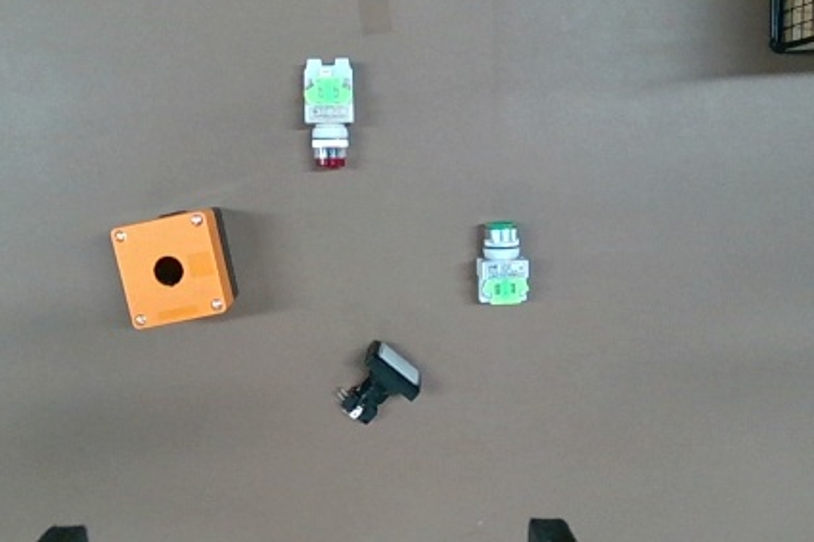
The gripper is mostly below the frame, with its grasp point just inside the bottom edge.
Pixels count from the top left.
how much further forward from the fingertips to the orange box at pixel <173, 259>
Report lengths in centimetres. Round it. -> 39 cm along the approach axis.
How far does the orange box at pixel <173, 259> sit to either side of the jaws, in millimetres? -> Close to 129 mm left.
